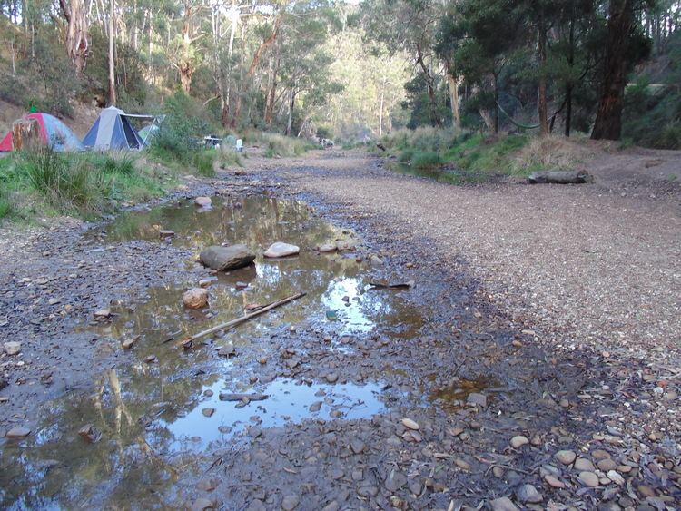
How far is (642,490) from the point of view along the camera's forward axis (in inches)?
90.8

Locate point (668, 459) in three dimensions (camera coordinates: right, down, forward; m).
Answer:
(1.67, 1.04, 2.48)

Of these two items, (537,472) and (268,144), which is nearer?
(537,472)

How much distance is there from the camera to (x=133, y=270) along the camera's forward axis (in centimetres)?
584

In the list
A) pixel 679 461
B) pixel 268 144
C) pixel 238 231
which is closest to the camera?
pixel 679 461

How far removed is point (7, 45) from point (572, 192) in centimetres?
2455

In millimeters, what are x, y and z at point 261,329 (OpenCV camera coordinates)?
(-712, 659, 4371)

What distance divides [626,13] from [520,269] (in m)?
13.5

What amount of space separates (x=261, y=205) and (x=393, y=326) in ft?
23.8

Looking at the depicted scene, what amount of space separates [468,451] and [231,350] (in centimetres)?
203

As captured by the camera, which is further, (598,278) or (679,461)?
(598,278)

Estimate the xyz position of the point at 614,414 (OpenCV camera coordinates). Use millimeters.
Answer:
(1623, 942, 2891)

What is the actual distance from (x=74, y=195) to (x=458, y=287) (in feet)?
22.9

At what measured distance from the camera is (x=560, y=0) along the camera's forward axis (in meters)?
14.0

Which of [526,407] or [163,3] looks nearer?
[526,407]

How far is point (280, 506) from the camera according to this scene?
91.6 inches

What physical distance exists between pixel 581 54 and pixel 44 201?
1754 cm

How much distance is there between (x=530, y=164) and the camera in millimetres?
14703

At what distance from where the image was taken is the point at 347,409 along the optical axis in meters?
3.13

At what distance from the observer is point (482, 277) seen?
17.6 ft

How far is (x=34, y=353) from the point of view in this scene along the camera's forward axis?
3.78 metres

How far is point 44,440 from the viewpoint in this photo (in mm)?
2801

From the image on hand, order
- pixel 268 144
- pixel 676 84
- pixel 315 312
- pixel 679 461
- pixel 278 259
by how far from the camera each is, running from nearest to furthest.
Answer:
pixel 679 461 → pixel 315 312 → pixel 278 259 → pixel 676 84 → pixel 268 144
